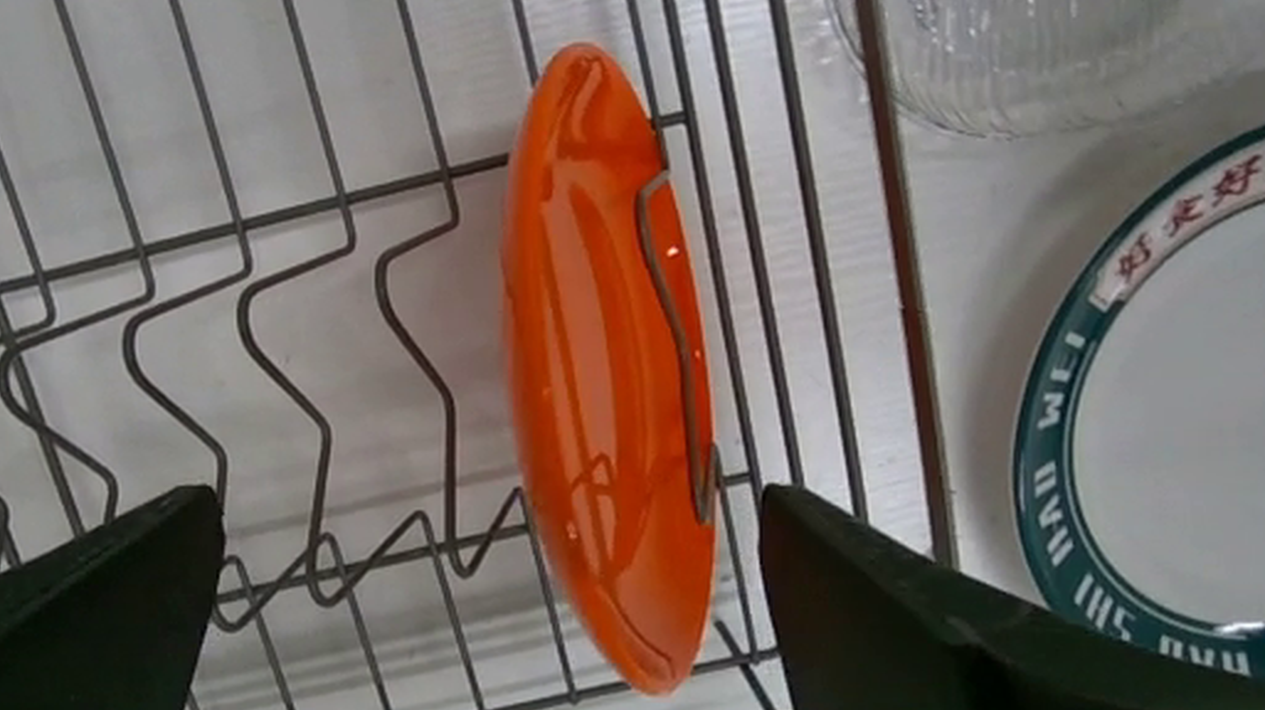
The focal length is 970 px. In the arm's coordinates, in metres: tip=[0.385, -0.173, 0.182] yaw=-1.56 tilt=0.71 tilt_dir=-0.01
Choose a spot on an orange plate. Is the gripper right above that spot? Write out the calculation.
Orange plate: at (588, 336)
Going straight down, the gripper lands at: (492, 362)
Error right in the picture ~ 0.020 m
Error up in the picture ~ 0.021 m
Picture right, in the arm's axes = (cos(yaw), sin(yaw)) = (cos(-1.56), sin(-1.56)) = (0.011, -1.000)
Picture up, in the arm's axes = (-sin(yaw), cos(yaw)) = (1.000, 0.011)
Move = error right * picture right + error up * picture up = 0.020 * (0.011, -1.000) + 0.021 * (1.000, 0.011) = (0.021, -0.020) m
Goal = tip + move = (0.385, -0.173) + (0.021, -0.020) = (0.406, -0.193) m
Length of the move = sqrt(0.021**2 + (-0.020)**2) = 0.029 m
Lined up (within 0.02 m)? 0.029 >= 0.02, so no
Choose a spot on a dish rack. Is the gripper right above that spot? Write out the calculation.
Dish rack: at (126, 97)
Going straight down, the gripper lands at: (492, 362)
Error right in the picture ~ -0.107 m
Error up in the picture ~ 0.080 m
Picture right, in the arm's axes = (cos(yaw), sin(yaw)) = (cos(-1.56), sin(-1.56)) = (0.011, -1.000)
Picture up, in the arm's axes = (-sin(yaw), cos(yaw)) = (1.000, 0.011)
Move = error right * picture right + error up * picture up = -0.107 * (0.011, -1.000) + 0.080 * (1.000, 0.011) = (0.079, 0.108) m
Goal = tip + move = (0.385, -0.173) + (0.079, 0.108) = (0.464, -0.065) m
Length of the move = sqrt(0.079**2 + 0.108**2) = 0.134 m
Lined up (within 0.02 m)? 0.134 >= 0.02, so no
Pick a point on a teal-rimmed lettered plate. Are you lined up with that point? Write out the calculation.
Teal-rimmed lettered plate: at (1157, 467)
Going straight down, the gripper lands at: (492, 362)
Error right in the picture ~ 0.220 m
Error up in the picture ~ -0.037 m
Picture right, in the arm's axes = (cos(yaw), sin(yaw)) = (cos(-1.56), sin(-1.56)) = (0.011, -1.000)
Picture up, in the arm's axes = (-sin(yaw), cos(yaw)) = (1.000, 0.011)
Move = error right * picture right + error up * picture up = 0.220 * (0.011, -1.000) + (-0.037) * (1.000, 0.011) = (-0.035, -0.220) m
Goal = tip + move = (0.385, -0.173) + (-0.035, -0.220) = (0.350, -0.393) m
Length of the move = sqrt((-0.035)**2 + (-0.220)**2) = 0.223 m
Lined up (within 0.02 m)? 0.223 >= 0.02, so no
